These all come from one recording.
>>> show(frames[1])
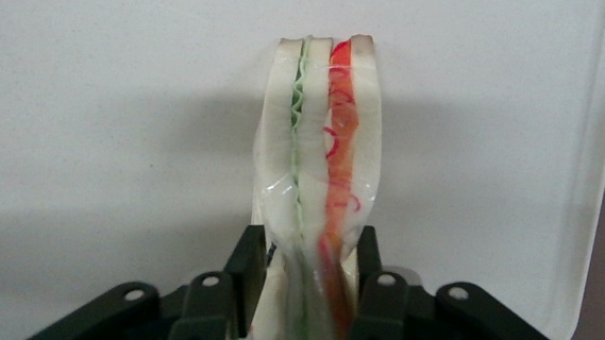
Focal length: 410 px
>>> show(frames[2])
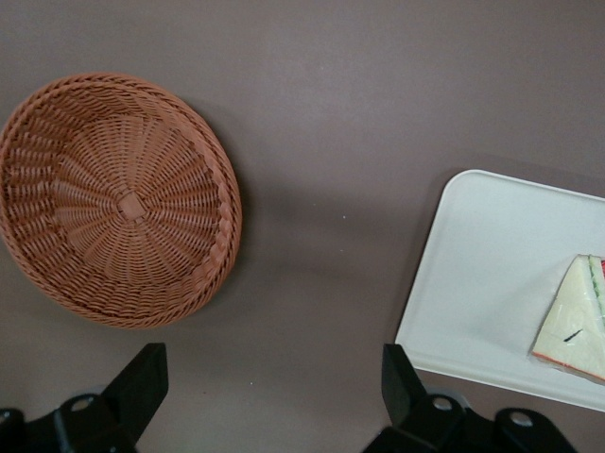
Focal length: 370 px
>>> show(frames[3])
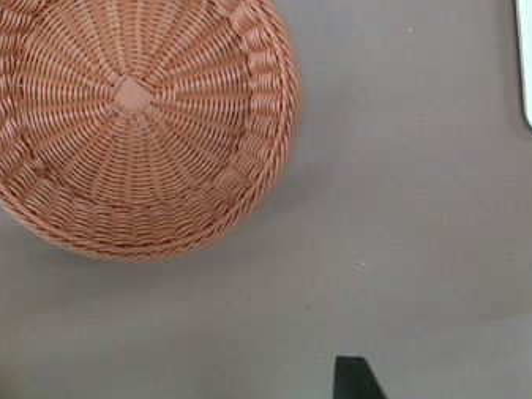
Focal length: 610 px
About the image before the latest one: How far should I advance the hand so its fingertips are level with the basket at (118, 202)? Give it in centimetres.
Something like 29.7 centimetres.

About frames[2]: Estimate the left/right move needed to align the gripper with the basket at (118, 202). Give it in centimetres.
Something like 21.5 centimetres to the left.

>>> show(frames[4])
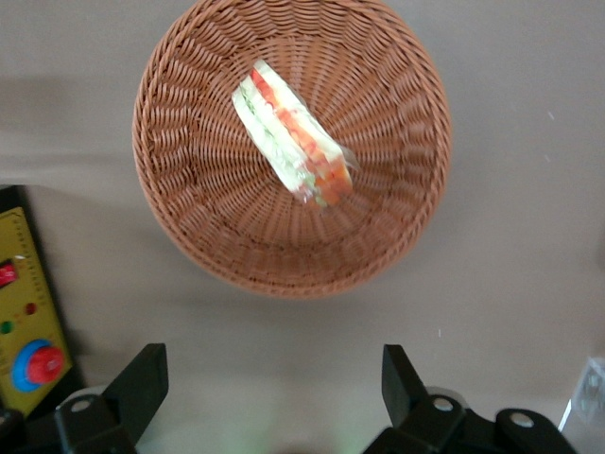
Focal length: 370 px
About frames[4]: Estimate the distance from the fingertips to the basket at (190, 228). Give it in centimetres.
Estimated at 24.7 centimetres.

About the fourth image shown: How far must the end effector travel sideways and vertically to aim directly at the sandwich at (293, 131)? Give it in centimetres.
The move is 0.4 centimetres to the right and 10.7 centimetres up.

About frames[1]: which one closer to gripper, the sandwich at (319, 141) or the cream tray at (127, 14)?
The nearer one: the sandwich.

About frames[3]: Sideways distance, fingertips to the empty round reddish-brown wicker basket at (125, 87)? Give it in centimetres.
5.7 centimetres to the left, more or less.

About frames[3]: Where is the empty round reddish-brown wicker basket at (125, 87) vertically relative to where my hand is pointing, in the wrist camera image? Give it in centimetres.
Jog 6.1 centimetres up.

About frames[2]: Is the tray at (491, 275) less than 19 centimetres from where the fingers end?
No.

